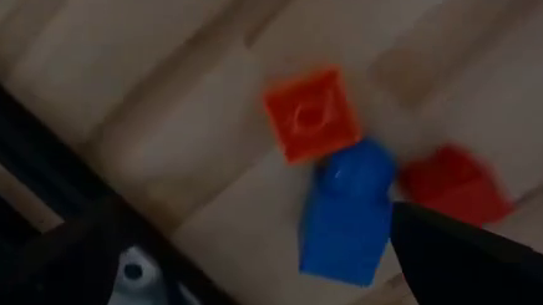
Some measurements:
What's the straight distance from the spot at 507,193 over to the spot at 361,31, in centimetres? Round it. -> approx. 10 cm
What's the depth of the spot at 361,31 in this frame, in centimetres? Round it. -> approx. 17 cm
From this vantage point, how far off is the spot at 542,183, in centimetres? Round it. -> approx. 19 cm
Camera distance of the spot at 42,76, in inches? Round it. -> approx. 7 in
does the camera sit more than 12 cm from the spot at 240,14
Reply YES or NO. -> YES
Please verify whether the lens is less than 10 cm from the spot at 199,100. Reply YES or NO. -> NO
